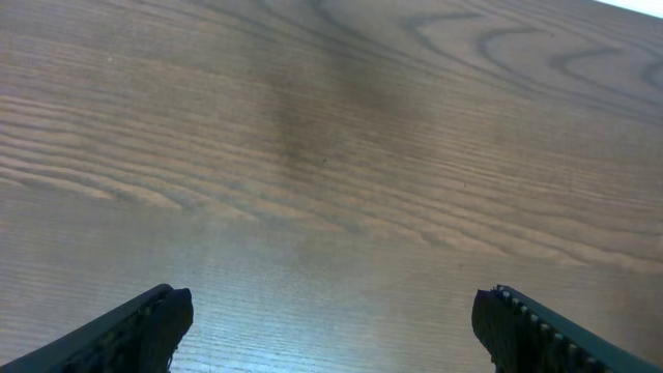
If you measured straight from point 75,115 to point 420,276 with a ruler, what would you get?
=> Approx. 14.7 inches
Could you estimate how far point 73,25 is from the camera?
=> Approx. 12.9 inches
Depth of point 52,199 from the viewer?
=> Approx. 11.9 inches
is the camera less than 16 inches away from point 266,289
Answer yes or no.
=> Yes
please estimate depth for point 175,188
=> Approx. 12.6 inches
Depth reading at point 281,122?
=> Approx. 13.7 inches
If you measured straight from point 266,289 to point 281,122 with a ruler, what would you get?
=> Approx. 6.6 inches
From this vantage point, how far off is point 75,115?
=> Approx. 12.4 inches
